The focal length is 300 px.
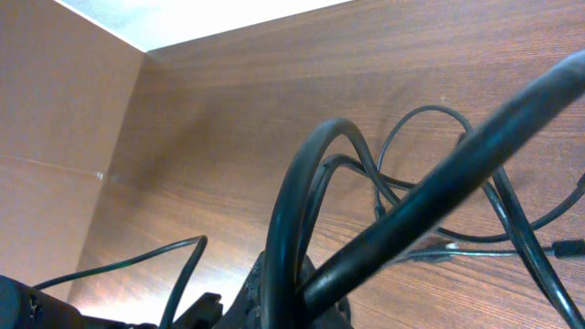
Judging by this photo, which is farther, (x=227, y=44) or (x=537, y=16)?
(x=227, y=44)

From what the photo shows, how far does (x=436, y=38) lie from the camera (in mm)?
425

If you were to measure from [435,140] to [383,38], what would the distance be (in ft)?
0.63

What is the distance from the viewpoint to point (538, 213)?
31.4 cm

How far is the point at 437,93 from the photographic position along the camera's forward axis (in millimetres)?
405

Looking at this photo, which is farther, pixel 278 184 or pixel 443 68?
pixel 278 184

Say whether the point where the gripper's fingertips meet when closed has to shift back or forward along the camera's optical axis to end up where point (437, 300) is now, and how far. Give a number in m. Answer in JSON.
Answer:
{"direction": "forward", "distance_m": 0.252}

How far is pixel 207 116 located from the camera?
0.69m

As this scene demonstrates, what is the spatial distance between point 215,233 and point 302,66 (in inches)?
14.27

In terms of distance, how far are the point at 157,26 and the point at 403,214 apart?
889mm

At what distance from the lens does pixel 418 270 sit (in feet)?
1.20

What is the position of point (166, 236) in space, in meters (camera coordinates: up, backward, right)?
(-0.164, -0.663, -0.276)

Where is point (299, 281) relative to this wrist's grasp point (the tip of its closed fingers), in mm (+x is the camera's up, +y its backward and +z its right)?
(4, 19, 3)

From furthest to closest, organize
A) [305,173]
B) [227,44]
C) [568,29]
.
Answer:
[227,44], [568,29], [305,173]

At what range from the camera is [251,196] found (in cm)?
54.9

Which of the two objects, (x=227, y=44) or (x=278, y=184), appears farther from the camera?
(x=227, y=44)

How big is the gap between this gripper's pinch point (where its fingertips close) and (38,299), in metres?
0.17

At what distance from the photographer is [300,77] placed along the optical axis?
1.821ft

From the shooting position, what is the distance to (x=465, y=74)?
15.39 inches

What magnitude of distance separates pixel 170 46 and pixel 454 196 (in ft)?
3.19

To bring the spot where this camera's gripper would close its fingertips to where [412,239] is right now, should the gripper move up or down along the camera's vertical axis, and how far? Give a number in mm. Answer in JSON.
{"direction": "up", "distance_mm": 18}

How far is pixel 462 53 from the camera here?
0.40m

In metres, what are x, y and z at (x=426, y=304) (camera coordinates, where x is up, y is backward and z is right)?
(-0.169, -0.351, 0.163)

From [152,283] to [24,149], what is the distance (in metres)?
0.49

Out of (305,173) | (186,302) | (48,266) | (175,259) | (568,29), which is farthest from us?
(48,266)

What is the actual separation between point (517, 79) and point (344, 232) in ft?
0.96

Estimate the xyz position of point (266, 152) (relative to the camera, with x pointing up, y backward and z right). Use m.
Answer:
(0.021, -0.557, -0.044)
